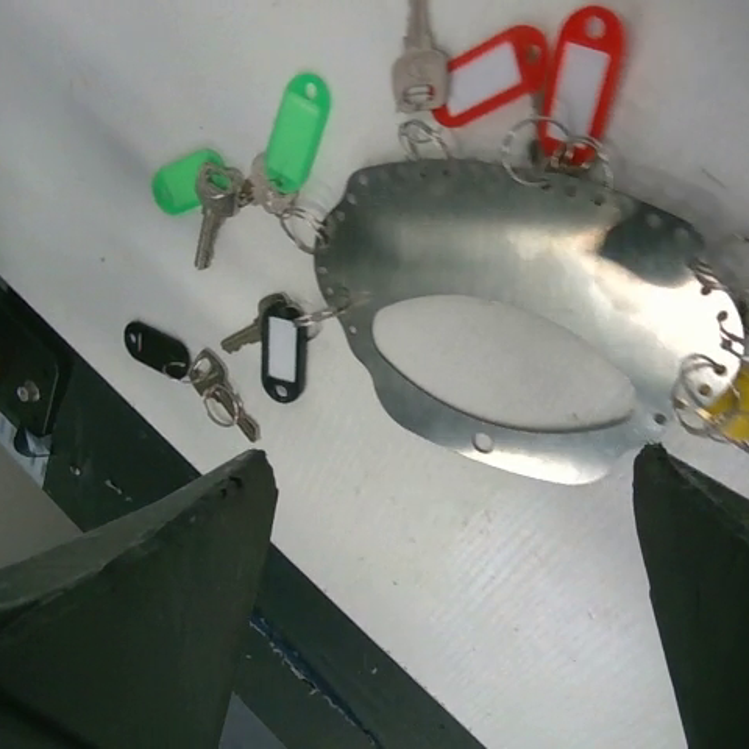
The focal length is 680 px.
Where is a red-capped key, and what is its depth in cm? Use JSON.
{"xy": [496, 74], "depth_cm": 22.9}
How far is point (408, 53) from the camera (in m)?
0.243
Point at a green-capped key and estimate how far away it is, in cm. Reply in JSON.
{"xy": [173, 178], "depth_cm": 31.1}
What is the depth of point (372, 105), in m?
0.257
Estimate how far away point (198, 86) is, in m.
0.292
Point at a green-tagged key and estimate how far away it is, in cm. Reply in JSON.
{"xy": [303, 110], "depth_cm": 26.8}
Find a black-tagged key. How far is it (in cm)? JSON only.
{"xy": [156, 350], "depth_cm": 35.5}
